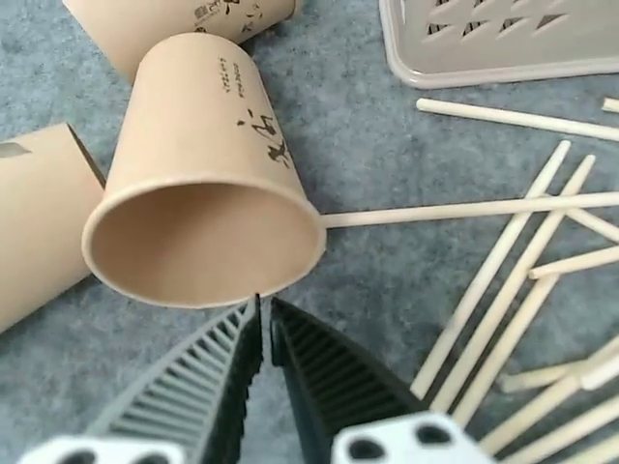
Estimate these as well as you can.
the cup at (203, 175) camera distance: 112 millimeters
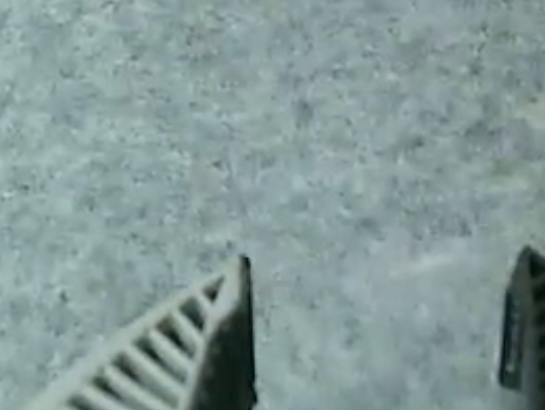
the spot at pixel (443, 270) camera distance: 208 millimeters
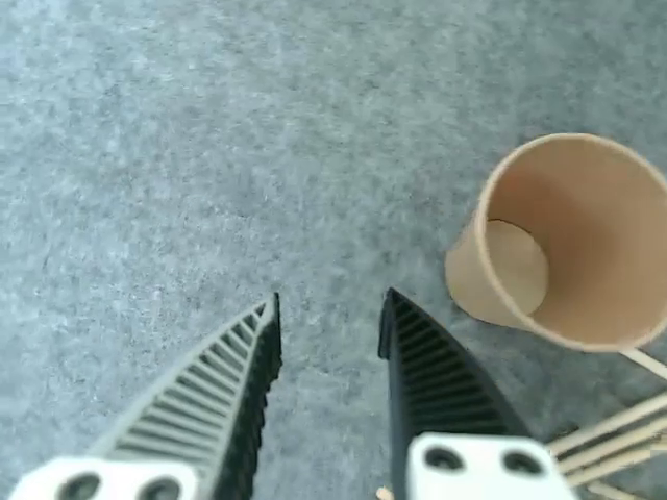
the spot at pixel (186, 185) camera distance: 237 millimeters
